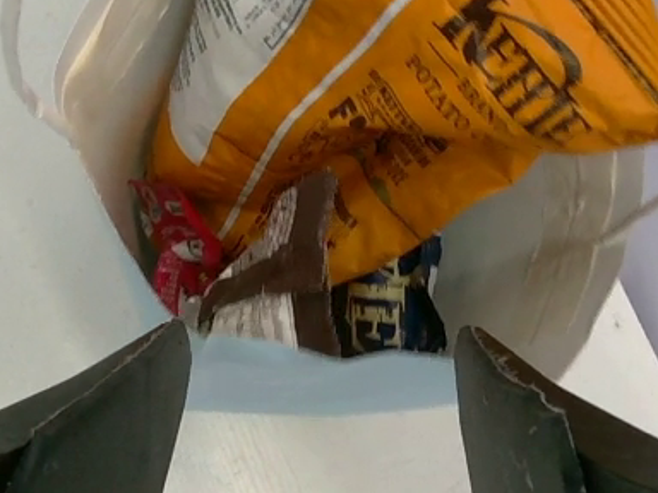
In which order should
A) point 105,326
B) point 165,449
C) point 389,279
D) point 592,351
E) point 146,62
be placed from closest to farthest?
point 165,449
point 146,62
point 389,279
point 105,326
point 592,351

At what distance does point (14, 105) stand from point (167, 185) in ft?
0.68

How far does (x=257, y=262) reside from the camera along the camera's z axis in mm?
220

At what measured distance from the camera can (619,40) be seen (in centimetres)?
17.9

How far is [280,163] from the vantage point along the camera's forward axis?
26.3 cm

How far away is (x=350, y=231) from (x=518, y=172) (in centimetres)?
6.8

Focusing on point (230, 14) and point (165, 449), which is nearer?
point (165, 449)

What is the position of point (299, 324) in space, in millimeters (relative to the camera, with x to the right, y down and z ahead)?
(-9, 23, 199)

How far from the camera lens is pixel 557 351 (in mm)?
220

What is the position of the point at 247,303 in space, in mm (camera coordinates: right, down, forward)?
(-26, 18, 214)

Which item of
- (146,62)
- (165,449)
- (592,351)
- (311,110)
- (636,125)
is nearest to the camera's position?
(165,449)

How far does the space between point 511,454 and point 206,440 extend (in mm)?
358

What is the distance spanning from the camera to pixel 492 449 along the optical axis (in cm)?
11.2

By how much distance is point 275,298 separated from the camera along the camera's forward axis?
8.08 inches

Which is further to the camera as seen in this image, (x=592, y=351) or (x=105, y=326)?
(x=592, y=351)

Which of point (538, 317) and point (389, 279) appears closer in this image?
point (538, 317)

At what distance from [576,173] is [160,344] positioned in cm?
19.6

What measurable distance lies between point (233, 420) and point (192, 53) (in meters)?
0.26

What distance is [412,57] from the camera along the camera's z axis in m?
0.20

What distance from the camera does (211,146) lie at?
0.27 meters

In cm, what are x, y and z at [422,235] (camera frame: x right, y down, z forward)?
(3.6, -0.4, 25.7)

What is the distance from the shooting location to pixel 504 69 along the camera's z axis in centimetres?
19.1

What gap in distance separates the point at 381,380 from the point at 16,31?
0.38 metres
